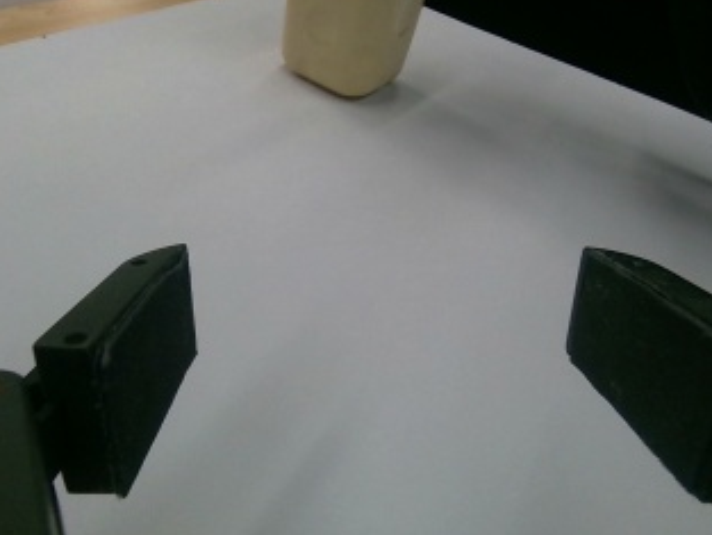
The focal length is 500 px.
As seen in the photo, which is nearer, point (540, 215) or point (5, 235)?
point (5, 235)

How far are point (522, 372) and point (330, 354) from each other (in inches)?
3.56

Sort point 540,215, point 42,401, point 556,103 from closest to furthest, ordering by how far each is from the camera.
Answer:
point 42,401
point 540,215
point 556,103

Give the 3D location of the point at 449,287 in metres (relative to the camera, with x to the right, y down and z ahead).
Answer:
(0.048, 0.011, 0.261)

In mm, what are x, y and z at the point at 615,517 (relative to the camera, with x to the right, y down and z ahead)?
(99, 96, 193)

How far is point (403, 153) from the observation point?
0.344m

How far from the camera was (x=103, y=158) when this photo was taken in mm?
269

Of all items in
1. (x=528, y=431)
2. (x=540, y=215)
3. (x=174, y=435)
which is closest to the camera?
(x=174, y=435)

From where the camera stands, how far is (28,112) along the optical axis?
283 millimetres

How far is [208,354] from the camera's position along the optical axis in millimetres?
200

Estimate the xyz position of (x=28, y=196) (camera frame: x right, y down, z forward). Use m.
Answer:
(-0.163, -0.035, 0.236)

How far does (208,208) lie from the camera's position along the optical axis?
261 mm

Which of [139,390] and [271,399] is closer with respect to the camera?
[139,390]

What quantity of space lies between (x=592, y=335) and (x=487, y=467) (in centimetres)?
11.7

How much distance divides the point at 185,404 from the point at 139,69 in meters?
0.269

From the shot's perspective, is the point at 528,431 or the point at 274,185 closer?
the point at 528,431

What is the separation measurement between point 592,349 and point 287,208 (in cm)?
20.3

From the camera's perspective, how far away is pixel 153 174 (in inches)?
10.63

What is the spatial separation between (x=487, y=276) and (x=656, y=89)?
0.428m

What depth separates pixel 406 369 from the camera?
0.218 m

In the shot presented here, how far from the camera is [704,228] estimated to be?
36.4 cm

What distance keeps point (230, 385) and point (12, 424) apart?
0.140 m

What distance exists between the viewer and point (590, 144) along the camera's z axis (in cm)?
41.5
